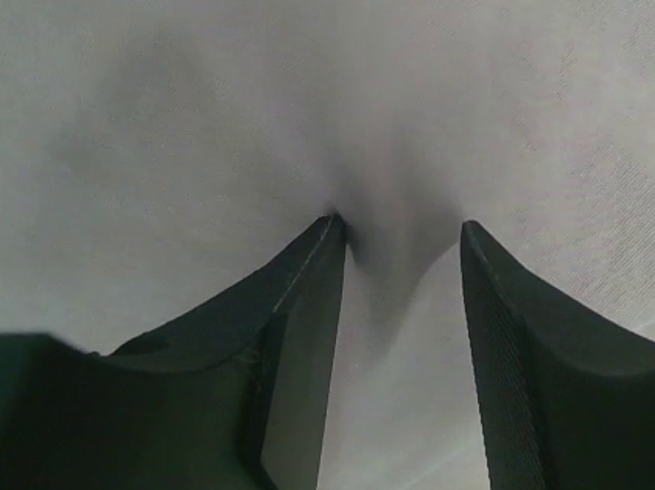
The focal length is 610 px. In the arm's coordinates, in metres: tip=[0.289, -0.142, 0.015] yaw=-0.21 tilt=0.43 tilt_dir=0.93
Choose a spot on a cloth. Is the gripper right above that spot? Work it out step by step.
Cloth: pixel (593, 17)
Spot straight below the gripper: (394, 220)
Error right in the picture ≈ 0.046 m
Error up in the picture ≈ 0.050 m
Picture right, in the arm's axes = (cos(yaw), sin(yaw)) = (cos(-0.21), sin(-0.21)) = (0.978, -0.208)
Picture up, in the arm's axes = (-sin(yaw), cos(yaw)) = (0.208, 0.978)
Move = error right × picture right + error up × picture up = 0.046 × (0.978, -0.208) + 0.050 × (0.208, 0.978) = (0.055, 0.039) m
New position = tip + move = (0.289, -0.142) + (0.055, 0.039) = (0.344, -0.103) m
Distance to move = √(0.055² + 0.039²) = 0.067 m
Lined up (within 0.02 m)? 0.067 ≥ 0.02, so no
